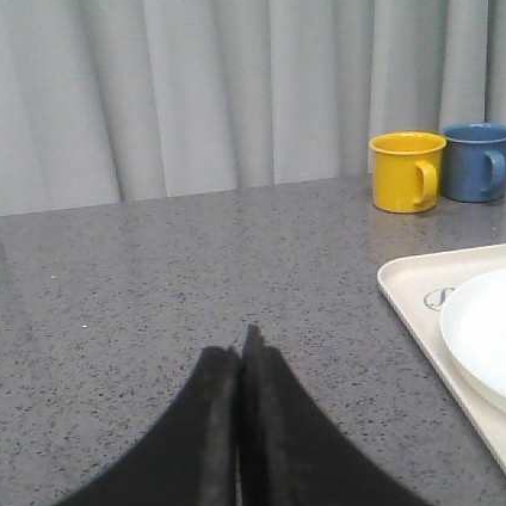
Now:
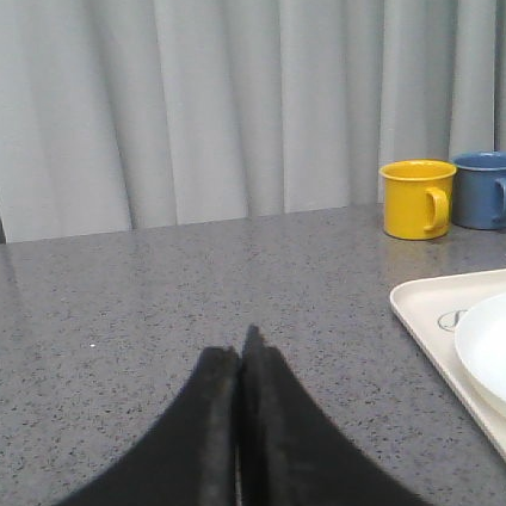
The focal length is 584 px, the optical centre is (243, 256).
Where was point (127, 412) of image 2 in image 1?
[119, 395]
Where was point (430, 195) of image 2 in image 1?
[419, 168]
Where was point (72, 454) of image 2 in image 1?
[67, 438]
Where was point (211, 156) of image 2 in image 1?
[200, 128]
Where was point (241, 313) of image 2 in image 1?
[231, 291]
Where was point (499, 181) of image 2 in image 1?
[488, 154]
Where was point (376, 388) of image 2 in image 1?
[363, 369]
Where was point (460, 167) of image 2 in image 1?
[449, 140]
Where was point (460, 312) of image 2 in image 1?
[446, 290]
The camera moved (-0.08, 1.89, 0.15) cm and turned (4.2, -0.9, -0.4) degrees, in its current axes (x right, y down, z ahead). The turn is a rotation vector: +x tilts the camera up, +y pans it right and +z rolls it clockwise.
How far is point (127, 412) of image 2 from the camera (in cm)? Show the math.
In image 1: (119, 395)
Lens distortion: small
Without the rotation = (119, 395) rotated by (-4.2, 0.9, 0.4) degrees = (125, 440)
Parallax in y = 440 - 412 = 28 px
Pixels from centre = 440 - 256 = 184 px
Depth = (focal length · move down - pixels from centre · move ahead) / parallax = (584 · 1.89 - 184 · 0.15) / 28 = (1103.76 - 27.6) / 28 = 1076.16 / 28 = 38.4 cm
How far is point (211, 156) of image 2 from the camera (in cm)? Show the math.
In image 1: (200, 128)
Lens distortion: small
Without the rotation = (200, 128) rotated by (-4.2, 0.9, 0.4) degrees = (210, 172)
Parallax in y = 172 - 156 = 16 px
Pixels from centre = 172 - 256 = -84 px
Depth = (focal length · move down - pixels from centre · move ahead) / parallax = (584 · 1.89 - (-84) · 0.15) / 16 = (1103.76 - (-12.6)) / 16 = 1116.36 / 16 = 69.8 cm
